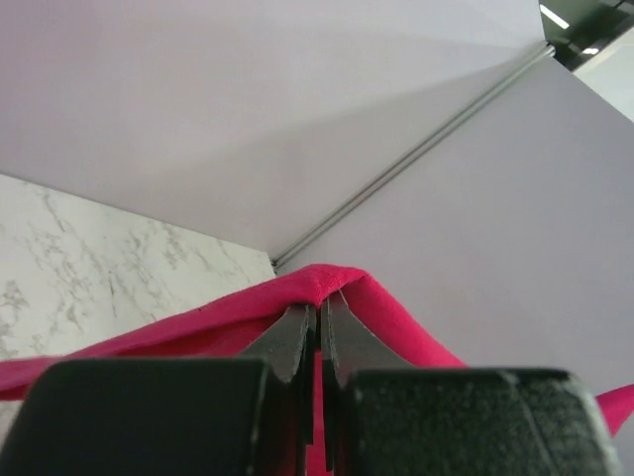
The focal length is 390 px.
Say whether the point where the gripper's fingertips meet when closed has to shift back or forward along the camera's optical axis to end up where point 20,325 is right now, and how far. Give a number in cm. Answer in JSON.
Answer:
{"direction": "forward", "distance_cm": 40.3}

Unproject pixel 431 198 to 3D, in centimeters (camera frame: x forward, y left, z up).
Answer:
(102.0, -28.6, 10.7)

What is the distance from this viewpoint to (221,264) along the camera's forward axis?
1.000 meters

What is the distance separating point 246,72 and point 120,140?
26.3 cm

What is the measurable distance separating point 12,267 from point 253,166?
483mm

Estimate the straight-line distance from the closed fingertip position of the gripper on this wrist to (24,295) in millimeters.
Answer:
627

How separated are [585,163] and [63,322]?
1.059 metres

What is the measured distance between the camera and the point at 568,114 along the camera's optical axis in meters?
0.884

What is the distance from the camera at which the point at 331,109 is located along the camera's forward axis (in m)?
0.836

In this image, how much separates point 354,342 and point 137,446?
6.1cm

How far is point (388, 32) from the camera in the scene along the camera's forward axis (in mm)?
731

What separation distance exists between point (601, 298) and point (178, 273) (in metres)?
0.889

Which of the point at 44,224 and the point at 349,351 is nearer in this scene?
the point at 349,351

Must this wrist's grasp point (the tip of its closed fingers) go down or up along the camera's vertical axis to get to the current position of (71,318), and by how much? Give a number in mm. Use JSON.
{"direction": "down", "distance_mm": 108}

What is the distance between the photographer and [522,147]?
922 mm

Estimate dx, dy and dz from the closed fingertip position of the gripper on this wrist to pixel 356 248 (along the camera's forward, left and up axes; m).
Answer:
(0.968, -0.097, -0.007)

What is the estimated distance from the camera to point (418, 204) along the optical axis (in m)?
1.036

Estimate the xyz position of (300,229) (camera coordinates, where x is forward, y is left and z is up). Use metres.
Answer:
(1.177, 0.067, 0.030)

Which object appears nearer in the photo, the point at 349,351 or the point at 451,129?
the point at 349,351

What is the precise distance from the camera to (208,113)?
2.401ft

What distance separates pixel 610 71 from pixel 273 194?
110.8cm

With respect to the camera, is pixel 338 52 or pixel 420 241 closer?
pixel 338 52

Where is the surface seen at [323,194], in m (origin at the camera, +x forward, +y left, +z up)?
(1.074, -0.002, 0.123)

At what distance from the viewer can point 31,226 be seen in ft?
2.148

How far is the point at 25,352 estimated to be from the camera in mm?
537

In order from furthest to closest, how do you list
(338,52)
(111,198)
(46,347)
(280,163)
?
(280,163) > (111,198) > (338,52) > (46,347)

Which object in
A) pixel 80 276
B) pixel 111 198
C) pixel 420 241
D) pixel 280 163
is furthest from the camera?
pixel 420 241
